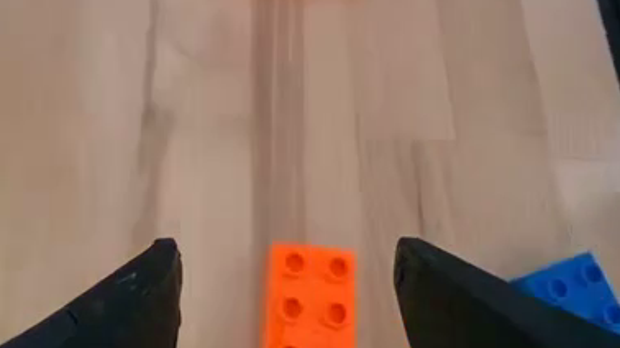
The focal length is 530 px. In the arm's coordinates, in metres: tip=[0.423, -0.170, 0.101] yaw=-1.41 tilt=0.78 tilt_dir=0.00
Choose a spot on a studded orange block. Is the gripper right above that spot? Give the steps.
Studded orange block: pixel (307, 337)
Going straight down, the gripper lands at: (225, 331)
Gap right in the image ≈ 0.026 m
Gap up in the image ≈ -0.004 m
Image right, in the arm's axes = (cos(yaw), sin(yaw)) = (cos(-1.41), sin(-1.41)) = (0.160, -0.987)
Image up, in the arm's axes = (-sin(yaw), cos(yaw)) = (0.987, 0.160)
Move = gap right · image right + gap up · image up = 0.026 · (0.160, -0.987) + (-0.004) · (0.987, 0.160) = (0.000, -0.026) m
Goal = tip + move = (0.423, -0.170) + (0.000, -0.026) = (0.423, -0.196) m
Distance to move = √(0.000² + (-0.026)²) = 0.026 m
Lined up (within 0.02 m)? 0.026 ≥ 0.02, so no
